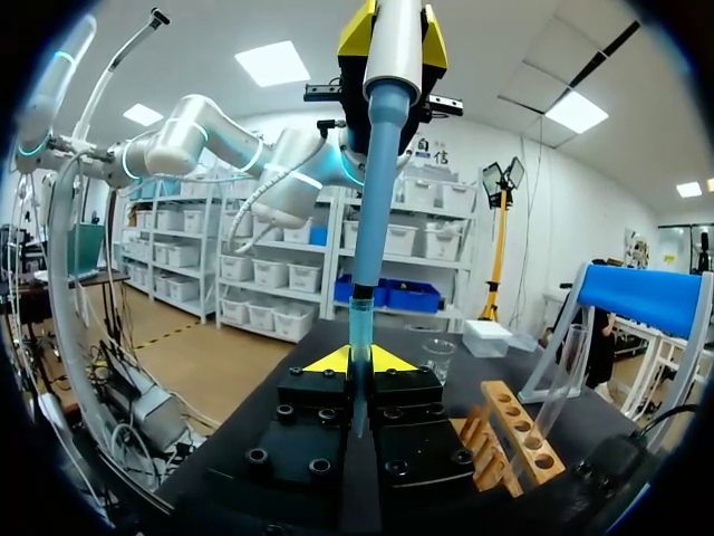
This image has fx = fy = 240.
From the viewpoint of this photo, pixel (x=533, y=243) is 2.17 m away.
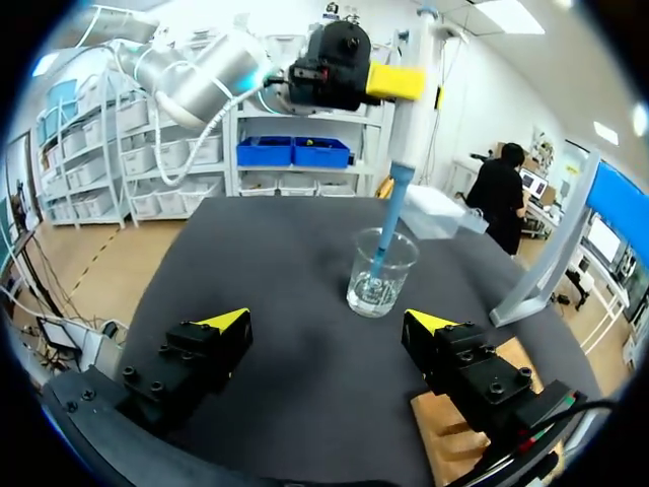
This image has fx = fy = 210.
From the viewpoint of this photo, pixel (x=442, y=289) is 0.27 m away.
